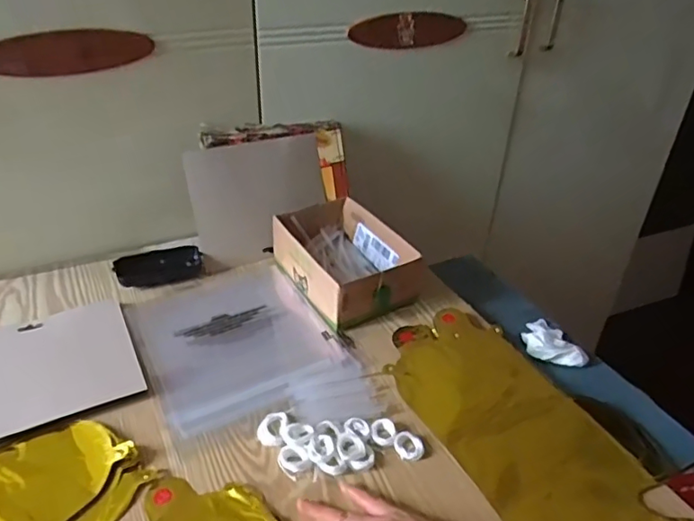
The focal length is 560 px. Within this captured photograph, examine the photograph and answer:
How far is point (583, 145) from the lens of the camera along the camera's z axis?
1.172 m

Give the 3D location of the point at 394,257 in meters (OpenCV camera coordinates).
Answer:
(0.063, -0.004, 0.742)

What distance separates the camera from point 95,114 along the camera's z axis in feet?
2.374

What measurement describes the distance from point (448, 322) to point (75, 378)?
0.426 metres

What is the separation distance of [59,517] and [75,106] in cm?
49.0

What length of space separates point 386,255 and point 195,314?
0.855 feet

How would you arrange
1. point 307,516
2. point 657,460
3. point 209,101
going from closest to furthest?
point 307,516
point 657,460
point 209,101

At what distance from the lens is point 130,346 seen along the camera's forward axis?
637 millimetres

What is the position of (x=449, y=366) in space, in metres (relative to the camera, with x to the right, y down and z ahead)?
(0.115, 0.118, 0.619)

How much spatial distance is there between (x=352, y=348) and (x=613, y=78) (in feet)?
2.578

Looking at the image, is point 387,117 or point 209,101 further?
point 387,117

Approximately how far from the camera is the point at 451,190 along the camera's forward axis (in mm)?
1051

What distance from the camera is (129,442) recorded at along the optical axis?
1.709 feet

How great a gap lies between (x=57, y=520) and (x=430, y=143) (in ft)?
2.610

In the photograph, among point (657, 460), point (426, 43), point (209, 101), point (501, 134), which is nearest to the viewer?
point (657, 460)

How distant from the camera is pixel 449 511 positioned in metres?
0.486

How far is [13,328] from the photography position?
661 mm

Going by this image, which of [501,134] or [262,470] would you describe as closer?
[262,470]

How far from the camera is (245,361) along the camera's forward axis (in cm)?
63.1

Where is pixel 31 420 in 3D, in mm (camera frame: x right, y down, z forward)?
(-312, 159, 550)

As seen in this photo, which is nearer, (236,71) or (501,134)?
(236,71)

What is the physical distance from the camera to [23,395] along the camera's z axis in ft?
1.883

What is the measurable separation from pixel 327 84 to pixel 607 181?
2.192 ft
